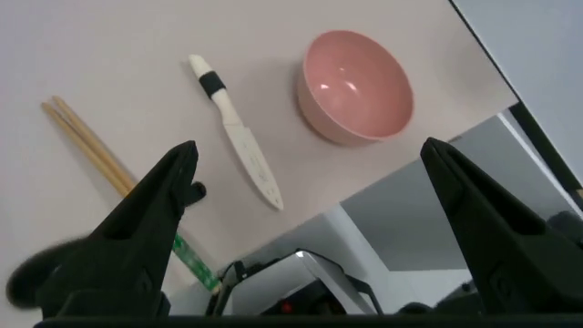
Quick check: how far is point x=327, y=156 from point x=16, y=80? Tell me briefly. A string stretched from point x=327, y=156 to point x=16, y=80 would measure 33.2 cm.
does the camera sit more than 10 cm from point x=339, y=125
Answer yes or no. Yes
Point x=16, y=80 and point x=486, y=239: which of them is farther from the lens? Tell me briefly. From the camera's viewpoint, the farther of point x=16, y=80 and point x=486, y=239 is point x=16, y=80.
Camera-to-point x=459, y=211 range? Tell me briefly. Looking through the camera, point x=459, y=211 is about 10.5 cm away.
Which is the closer of the two, point x=126, y=148 or point x=327, y=156? Tell me briefly. Between point x=126, y=148 and point x=327, y=156, the one that comes first in depth is point x=126, y=148.
How much distance lies between point x=126, y=148 and point x=459, y=211, point to point? Tell me briefly. The real-world distance between point x=126, y=148 and point x=459, y=211 is approximately 29.8 cm.
What's the depth of point x=373, y=238 in this frame? Tell me briefly. In this image, the depth of point x=373, y=238 is roughly 113.4 cm.
